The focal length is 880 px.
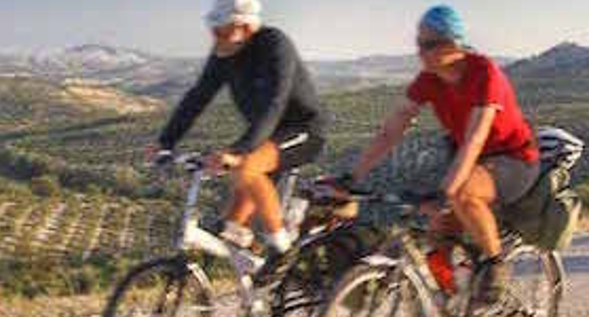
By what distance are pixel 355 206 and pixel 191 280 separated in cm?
108

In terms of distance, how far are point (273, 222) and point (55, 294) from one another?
6.33 meters

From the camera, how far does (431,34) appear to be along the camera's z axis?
182 inches

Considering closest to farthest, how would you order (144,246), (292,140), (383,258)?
(383,258), (292,140), (144,246)

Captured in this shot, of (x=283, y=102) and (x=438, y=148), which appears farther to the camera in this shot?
(x=438, y=148)

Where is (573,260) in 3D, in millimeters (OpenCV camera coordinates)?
(2988, 1098, 9233)

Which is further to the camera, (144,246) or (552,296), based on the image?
(144,246)

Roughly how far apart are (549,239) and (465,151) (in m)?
0.99

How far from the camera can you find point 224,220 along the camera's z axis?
17.1 ft

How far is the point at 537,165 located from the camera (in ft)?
16.4

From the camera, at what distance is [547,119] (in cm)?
7811

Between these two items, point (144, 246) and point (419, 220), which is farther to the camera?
point (144, 246)

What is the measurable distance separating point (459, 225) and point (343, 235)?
0.74 m

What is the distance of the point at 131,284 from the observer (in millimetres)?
4978

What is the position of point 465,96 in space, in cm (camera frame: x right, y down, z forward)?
(93, -34, 472)

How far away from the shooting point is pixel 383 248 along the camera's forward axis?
186 inches

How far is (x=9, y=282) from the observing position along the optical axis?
13.9m

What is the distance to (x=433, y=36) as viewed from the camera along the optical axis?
15.2ft

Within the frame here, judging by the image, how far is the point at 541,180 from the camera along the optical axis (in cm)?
509

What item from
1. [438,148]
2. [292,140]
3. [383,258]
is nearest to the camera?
[383,258]

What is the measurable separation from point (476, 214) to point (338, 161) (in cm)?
7033

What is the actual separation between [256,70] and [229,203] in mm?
803

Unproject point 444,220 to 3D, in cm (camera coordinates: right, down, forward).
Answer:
(85, 35, 495)
